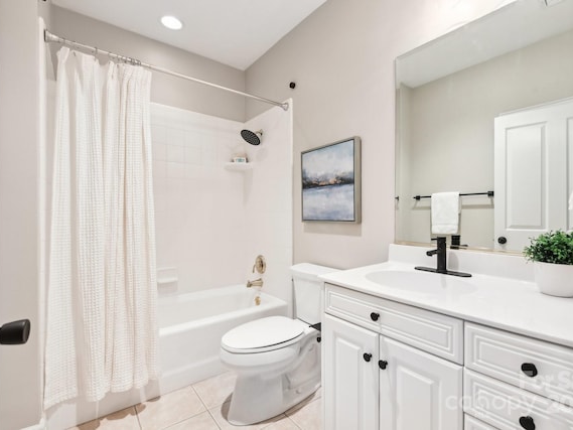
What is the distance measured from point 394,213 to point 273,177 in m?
1.19

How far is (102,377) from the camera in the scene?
63.2 inches

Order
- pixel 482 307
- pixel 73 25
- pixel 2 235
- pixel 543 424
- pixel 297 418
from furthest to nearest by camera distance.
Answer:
1. pixel 73 25
2. pixel 297 418
3. pixel 2 235
4. pixel 482 307
5. pixel 543 424

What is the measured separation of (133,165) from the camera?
174 cm

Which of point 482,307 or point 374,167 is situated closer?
point 482,307

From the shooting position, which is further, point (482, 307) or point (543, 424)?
point (482, 307)

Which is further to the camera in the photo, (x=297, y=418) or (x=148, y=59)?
(x=148, y=59)

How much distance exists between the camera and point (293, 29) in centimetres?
219

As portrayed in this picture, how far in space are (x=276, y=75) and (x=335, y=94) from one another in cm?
78

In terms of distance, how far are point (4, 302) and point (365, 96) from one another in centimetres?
205

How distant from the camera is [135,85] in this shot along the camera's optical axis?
70.5 inches

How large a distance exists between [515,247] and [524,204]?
176mm

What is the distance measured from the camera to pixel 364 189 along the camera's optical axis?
170 centimetres

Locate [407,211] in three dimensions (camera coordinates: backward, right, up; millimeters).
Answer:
(-1477, 645, 16)

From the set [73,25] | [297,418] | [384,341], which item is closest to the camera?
[384,341]

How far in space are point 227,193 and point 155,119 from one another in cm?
86

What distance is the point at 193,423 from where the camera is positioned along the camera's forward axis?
1.57 m

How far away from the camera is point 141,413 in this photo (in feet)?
5.50

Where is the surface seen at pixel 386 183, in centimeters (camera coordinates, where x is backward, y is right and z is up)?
(-157, 56, 18)

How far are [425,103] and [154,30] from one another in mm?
2112

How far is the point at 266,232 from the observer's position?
8.35ft

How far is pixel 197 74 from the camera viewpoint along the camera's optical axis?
8.51ft

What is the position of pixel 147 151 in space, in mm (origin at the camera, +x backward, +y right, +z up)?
(-1787, -844, 388)
